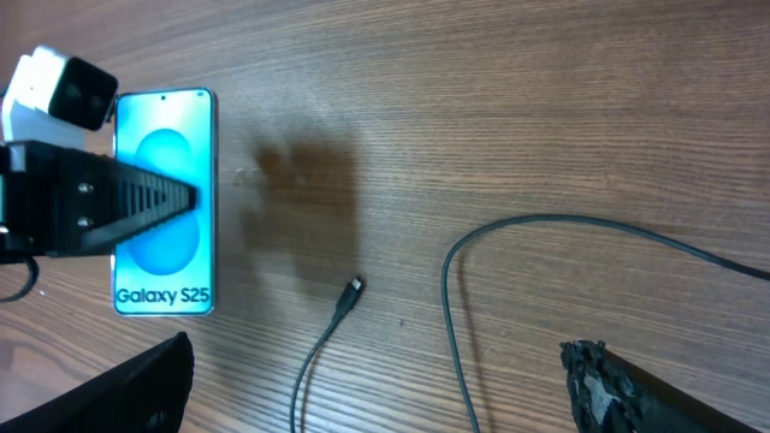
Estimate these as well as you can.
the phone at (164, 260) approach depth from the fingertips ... 13.8 cm
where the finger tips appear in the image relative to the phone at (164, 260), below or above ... Below
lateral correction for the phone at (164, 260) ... Left
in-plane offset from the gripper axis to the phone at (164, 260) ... Left 13.7 cm, down 5.6 cm
